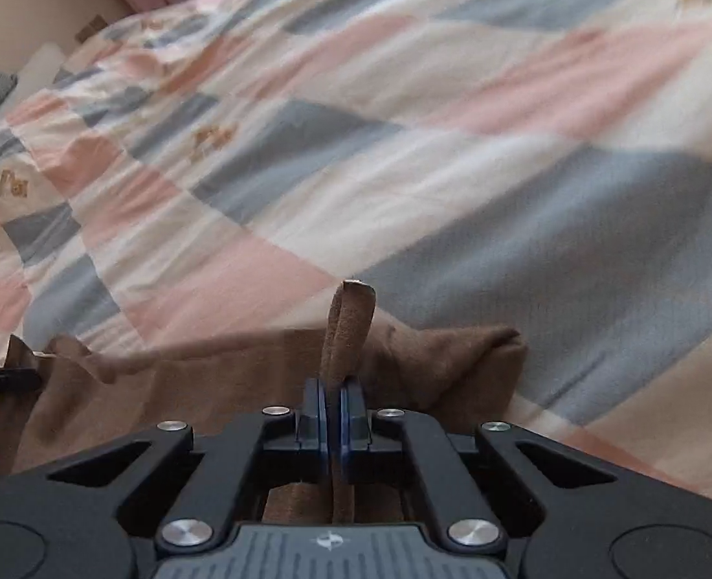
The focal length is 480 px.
Tell me the distance between the spot at x=642, y=361 and the spot at x=41, y=293. Report lengths in mm.
=> It's about 565 mm.
Camera distance of the spot at x=650, y=122 (mm)?
=> I'd estimate 192 mm.
Depth of the spot at x=207, y=408 from the viewer (mm)?
=> Estimated at 225 mm.
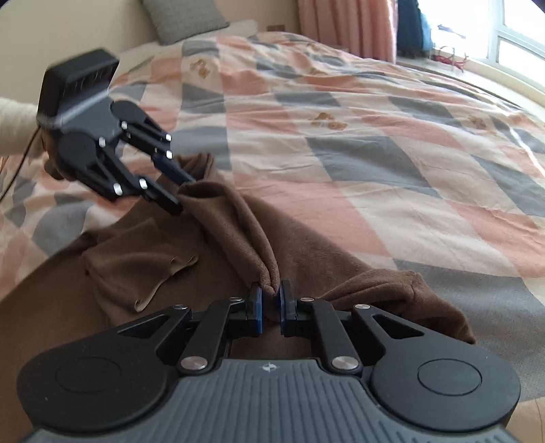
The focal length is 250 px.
Tell me the distance between the spot at x=108, y=322 and the spot at x=271, y=107. Report lengths in mm.
=> It's about 463 mm.
Camera distance of the spot at x=290, y=161 (mm)?
=> I'd estimate 330 mm.
Depth of the spot at x=271, y=107 from the viewer (mm)?
=> Estimated at 472 mm.
